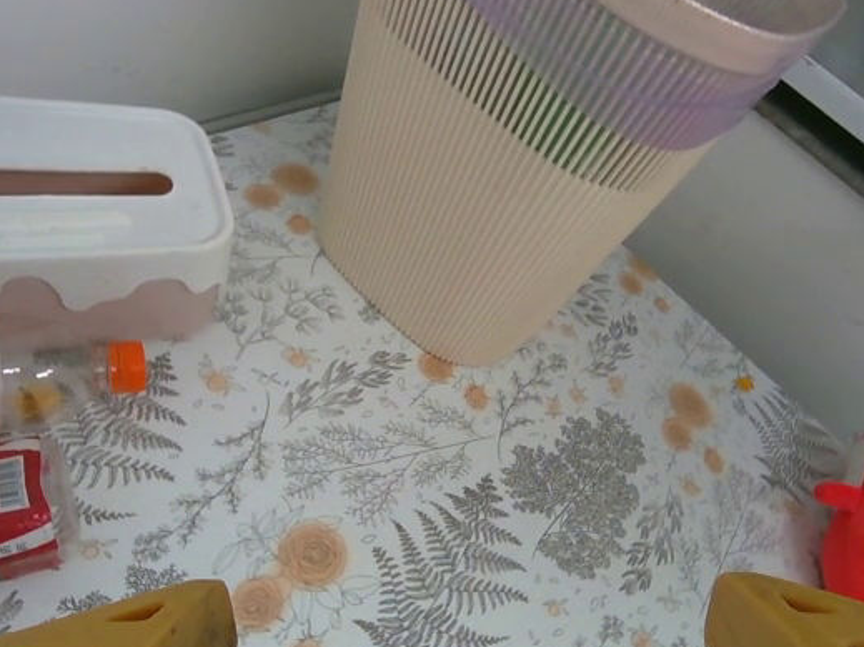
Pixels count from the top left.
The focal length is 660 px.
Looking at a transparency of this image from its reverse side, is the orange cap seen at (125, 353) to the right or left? right
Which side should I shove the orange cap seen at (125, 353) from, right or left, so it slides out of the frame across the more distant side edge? left
